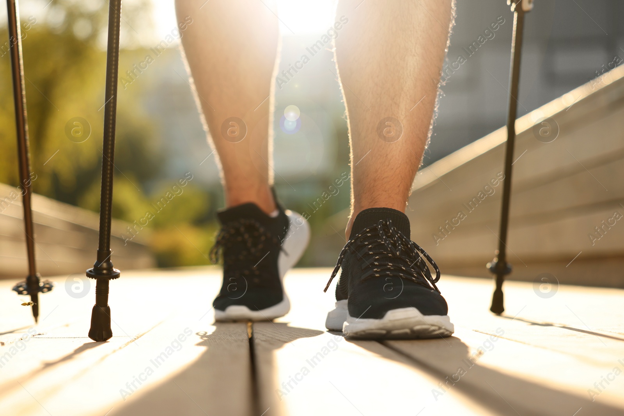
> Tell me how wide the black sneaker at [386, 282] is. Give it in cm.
10.5 centimetres.
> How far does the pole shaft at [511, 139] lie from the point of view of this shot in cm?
73.1 centimetres.
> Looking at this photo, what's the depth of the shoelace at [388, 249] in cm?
54.7 centimetres.
